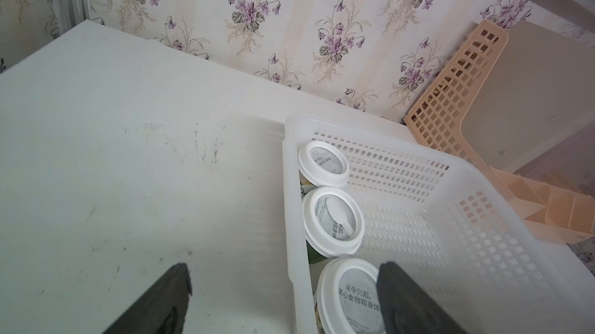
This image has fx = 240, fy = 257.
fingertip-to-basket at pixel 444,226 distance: 41.4 centimeters
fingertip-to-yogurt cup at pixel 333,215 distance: 17.0 centimeters
